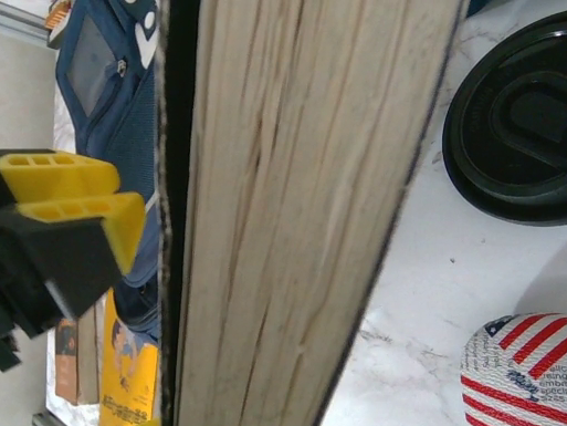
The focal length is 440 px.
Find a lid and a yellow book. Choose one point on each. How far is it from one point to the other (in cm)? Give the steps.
Lid: at (508, 148), depth: about 18.7 cm
Yellow book: at (128, 386), depth: about 48.0 cm
Gap in the image plane: about 29.2 cm
Depth gap = 48.0 - 18.7 = 29.3 cm
Distance = sqrt(gap in the image plane^2 + depth gap^2) = sqrt(29.2^2 + 29.3^2) = 41.4 cm
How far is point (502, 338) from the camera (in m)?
0.179
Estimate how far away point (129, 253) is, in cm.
21.3
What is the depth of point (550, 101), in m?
0.174
